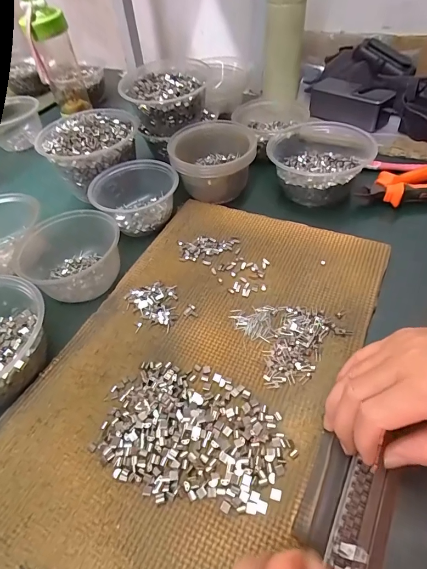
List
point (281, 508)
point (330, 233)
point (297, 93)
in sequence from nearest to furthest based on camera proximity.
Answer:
1. point (281, 508)
2. point (330, 233)
3. point (297, 93)

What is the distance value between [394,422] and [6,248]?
475mm

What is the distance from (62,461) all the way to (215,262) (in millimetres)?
245

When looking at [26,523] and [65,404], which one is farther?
[65,404]

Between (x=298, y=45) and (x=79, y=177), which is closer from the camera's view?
(x=79, y=177)

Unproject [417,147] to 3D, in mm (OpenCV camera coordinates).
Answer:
(300, -202, 512)

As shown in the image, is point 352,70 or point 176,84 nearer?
point 176,84

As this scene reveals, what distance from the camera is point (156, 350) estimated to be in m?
0.341

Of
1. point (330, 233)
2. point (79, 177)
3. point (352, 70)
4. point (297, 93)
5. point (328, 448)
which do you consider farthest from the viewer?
point (297, 93)

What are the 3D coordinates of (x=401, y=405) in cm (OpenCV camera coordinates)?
(11.4, 7.3, 21.0)

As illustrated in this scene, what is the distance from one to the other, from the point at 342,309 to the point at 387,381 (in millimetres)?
127

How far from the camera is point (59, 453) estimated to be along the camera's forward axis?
0.932ft

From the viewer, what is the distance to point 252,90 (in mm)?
715

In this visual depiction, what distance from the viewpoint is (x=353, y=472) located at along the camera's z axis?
9.49 inches

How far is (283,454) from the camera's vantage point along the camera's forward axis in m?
0.265

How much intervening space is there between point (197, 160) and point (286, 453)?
413 millimetres

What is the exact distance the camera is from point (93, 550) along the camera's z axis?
0.238 meters

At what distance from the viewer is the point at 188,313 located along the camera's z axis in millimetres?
362

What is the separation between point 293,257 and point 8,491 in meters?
0.342

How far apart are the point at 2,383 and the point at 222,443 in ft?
0.636

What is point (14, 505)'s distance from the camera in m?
0.262

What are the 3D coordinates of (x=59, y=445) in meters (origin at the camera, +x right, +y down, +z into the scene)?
(-0.128, 0.133, 0.288)

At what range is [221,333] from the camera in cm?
34.4
